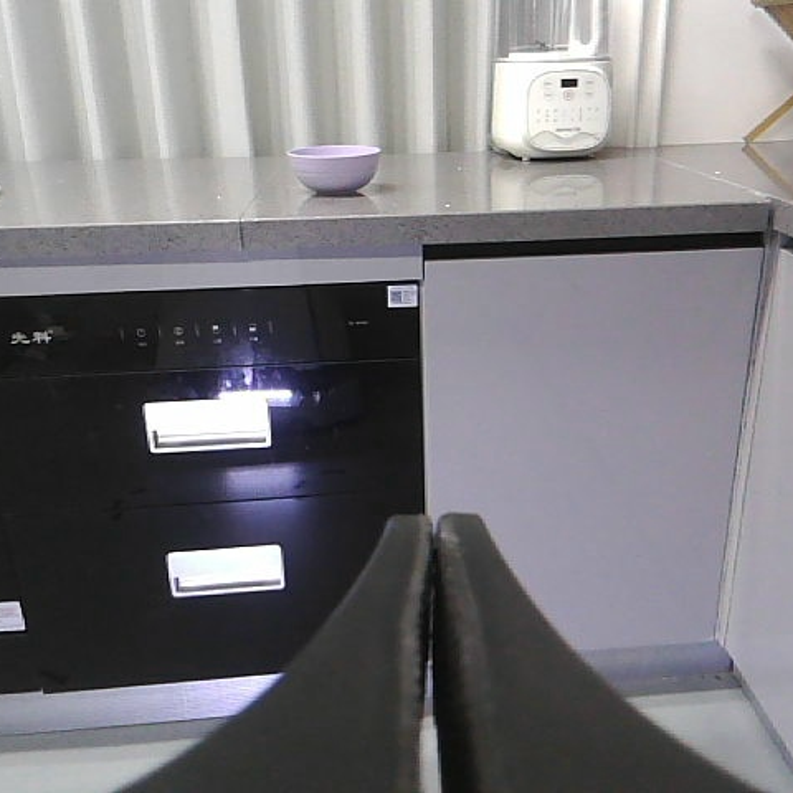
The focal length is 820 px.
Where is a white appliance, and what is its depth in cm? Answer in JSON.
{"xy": [554, 65], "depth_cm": 138.4}
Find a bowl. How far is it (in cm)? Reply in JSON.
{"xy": [329, 169], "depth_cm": 112.1}
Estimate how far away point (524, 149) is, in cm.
144.5
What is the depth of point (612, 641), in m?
1.333
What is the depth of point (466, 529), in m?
0.110
